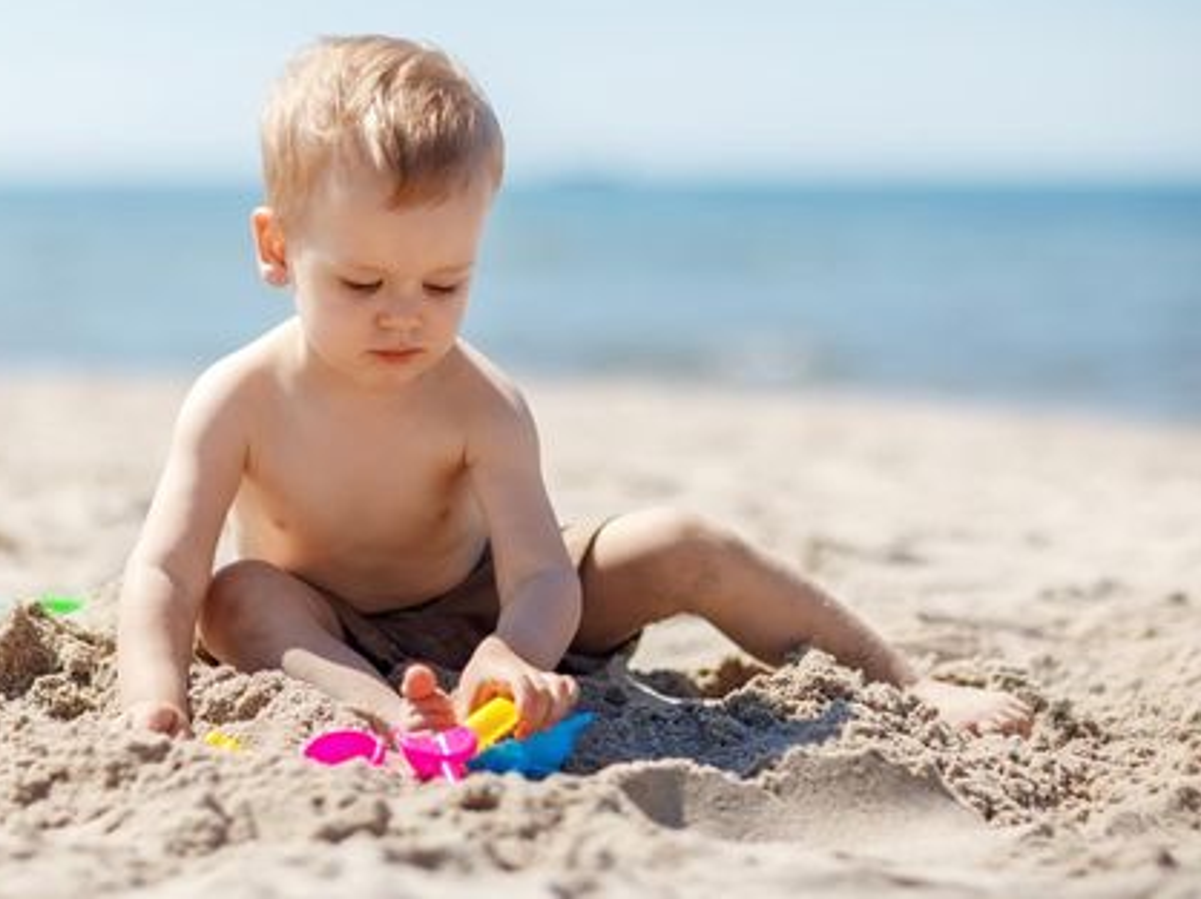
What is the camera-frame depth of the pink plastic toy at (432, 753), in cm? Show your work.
Edge pixels: (396, 748), (477, 748)
Real size across the view ≈ 10.5 cm
Apparent size = 477 - 396 = 81 px
Focal length ≈ 1650 px
Depth = focal length × real size / apparent size = 1650 × 10.5 / 81 = 213.9 cm
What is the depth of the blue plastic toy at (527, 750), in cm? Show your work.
Edge pixels: (470, 768), (597, 718)
Real size across the view ≈ 18.3 cm
Apparent size = √((597 - 470)² + (768 - 718)²) = 136 px
Depth = focal length × real size / apparent size = 1650 × 18.3 / 136 = 222.0 cm
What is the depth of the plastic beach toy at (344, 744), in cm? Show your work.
Edge pixels: (301, 747), (387, 745)
Real size across the view ≈ 11.4 cm
Apparent size = √((387 - 301)² + (747 - 745)²) = 86 px
Depth = focal length × real size / apparent size = 1650 × 11.4 / 86 = 218.7 cm
